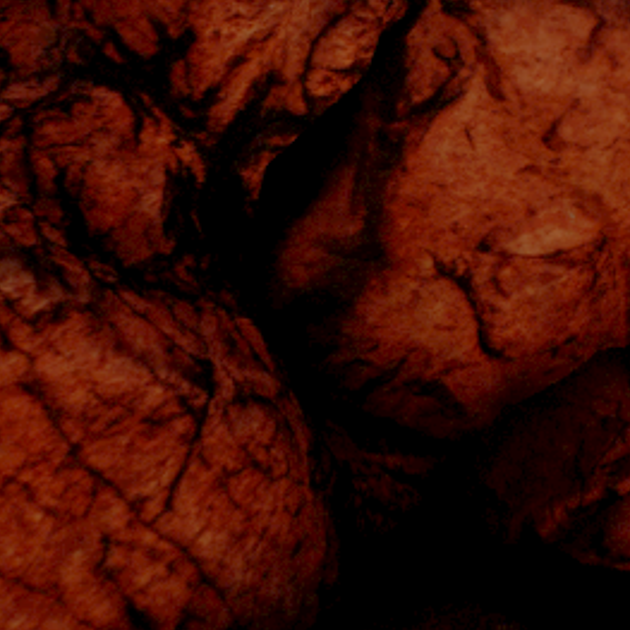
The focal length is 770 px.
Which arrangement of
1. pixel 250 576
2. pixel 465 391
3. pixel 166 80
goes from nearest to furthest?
pixel 250 576 < pixel 166 80 < pixel 465 391

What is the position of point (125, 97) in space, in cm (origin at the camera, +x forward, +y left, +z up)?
(1399, 325, 392)

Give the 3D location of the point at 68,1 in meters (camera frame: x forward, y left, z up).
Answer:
(14.30, 4.39, 5.76)

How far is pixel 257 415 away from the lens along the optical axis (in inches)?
529

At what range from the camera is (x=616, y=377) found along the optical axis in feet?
55.6

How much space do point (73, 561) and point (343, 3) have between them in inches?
416

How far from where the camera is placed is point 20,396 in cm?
1185

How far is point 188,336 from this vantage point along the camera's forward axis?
13592 millimetres

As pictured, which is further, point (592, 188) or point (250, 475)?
point (592, 188)

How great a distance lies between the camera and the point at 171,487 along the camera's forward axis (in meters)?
12.8

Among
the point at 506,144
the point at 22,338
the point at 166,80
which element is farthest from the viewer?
the point at 506,144

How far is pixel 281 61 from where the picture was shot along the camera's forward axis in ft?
47.0

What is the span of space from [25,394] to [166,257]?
3.45 m

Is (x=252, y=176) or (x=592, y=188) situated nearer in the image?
(x=252, y=176)

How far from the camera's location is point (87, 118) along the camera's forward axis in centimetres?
1387

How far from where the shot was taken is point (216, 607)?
13146 mm

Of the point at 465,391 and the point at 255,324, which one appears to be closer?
the point at 255,324

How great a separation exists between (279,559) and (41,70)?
9081 millimetres

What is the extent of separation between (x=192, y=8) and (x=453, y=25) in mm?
5757

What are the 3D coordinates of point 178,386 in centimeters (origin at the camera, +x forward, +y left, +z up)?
(1287, 198, -100)

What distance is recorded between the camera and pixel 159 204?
14.0 m

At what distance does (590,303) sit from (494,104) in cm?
519

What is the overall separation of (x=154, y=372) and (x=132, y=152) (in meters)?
3.97
